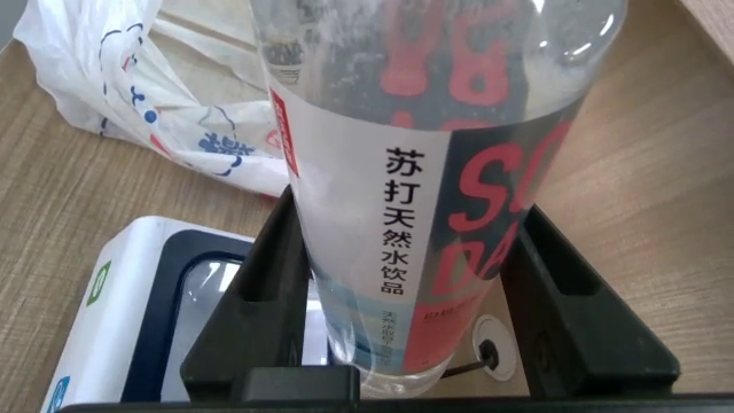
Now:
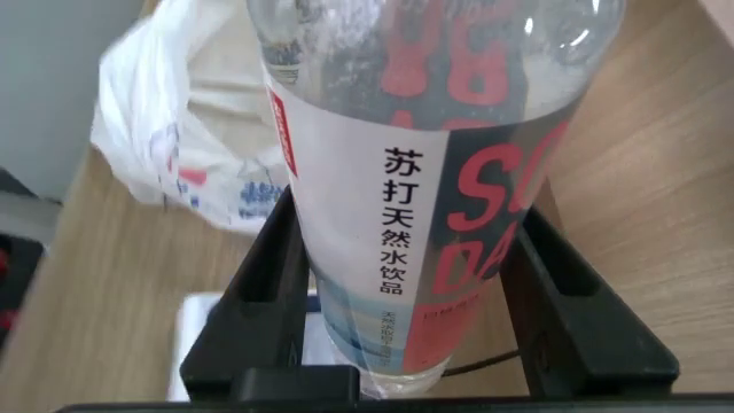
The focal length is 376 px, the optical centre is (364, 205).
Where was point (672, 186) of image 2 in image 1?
[621, 215]
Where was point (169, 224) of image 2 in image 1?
[102, 155]
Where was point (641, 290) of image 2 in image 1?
hidden
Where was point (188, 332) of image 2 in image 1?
[113, 270]
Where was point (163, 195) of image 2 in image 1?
[102, 119]
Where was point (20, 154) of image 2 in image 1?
out of view
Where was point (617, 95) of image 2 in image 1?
[575, 130]
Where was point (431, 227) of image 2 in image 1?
on the gripper
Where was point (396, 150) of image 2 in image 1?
on the gripper
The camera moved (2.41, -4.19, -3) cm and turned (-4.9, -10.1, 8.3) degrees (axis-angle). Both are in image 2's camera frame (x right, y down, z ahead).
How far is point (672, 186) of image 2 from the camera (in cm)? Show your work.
In image 1: (621, 215)
Lens distortion: small
Without the rotation = (621, 215) rotated by (4.9, 10.1, -8.3) degrees = (731, 133)
Parallax in x = 731 - 672 = 59 px
Pixels from centre = 731 - 364 = 367 px
Depth = (focal length * move right - pixels from centre * move ahead) / parallax = (376 * 2.41 - 367 * (-3)) / 59 = (906.16 - (-1101)) / 59 = 2007.16 / 59 = 34.0 cm
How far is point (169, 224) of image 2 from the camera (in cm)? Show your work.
In image 1: (102, 155)
Lens distortion: small
Without the rotation = (102, 155) rotated by (4.9, 10.1, -8.3) degrees = (182, 159)
Parallax in y = 159 - 224 = -65 px
Pixels from centre = 159 - 205 = -46 px
Depth = (focal length * move down - pixels from centre * move ahead) / parallax = (376 * (-4.19) - (-46) * (-3)) / (-65) = (-1575.44 - 138) / (-65) = -1713.44 / (-65) = 26.4 cm
